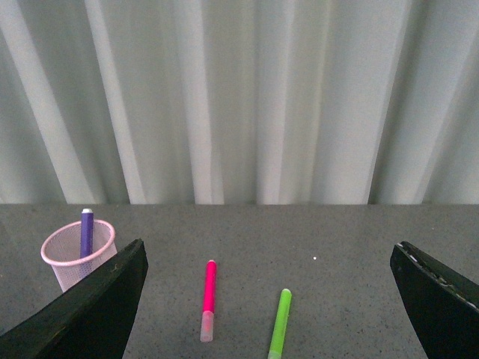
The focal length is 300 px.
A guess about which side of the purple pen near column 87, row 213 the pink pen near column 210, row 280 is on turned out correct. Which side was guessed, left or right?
right
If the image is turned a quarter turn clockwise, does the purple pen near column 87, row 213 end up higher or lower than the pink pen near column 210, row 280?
higher
